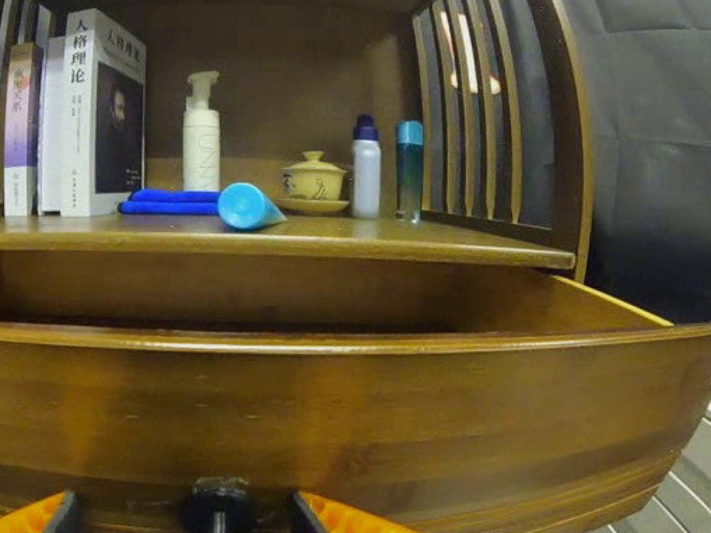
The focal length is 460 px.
**Which is closer to the camera if you compare the teal bottle seen at (409, 169) and the white pump bottle seen at (199, 136)? Answer in a sentence.**
The white pump bottle is the nearer one.

**Which is closer to the camera if you compare the spot at pixel (279, 239) and the spot at pixel (195, 45)? Answer in a sentence.**
The spot at pixel (279, 239) is the nearer one.

**Which is closer to the camera if you compare the countertop seen at (465, 242) and the small lidded ceramic cup seen at (314, 182)? Answer in a sentence.**
The countertop is the nearer one.

**Which is closer to the camera if you compare the blue tube seen at (249, 206) and the folded blue cloth seen at (172, 197)? Answer in a sentence.**
The blue tube is the nearer one.

**Which is closer to the camera if you compare the spot at pixel (370, 81) and the spot at pixel (31, 14)? Answer in a sentence.**
The spot at pixel (31, 14) is the nearer one.

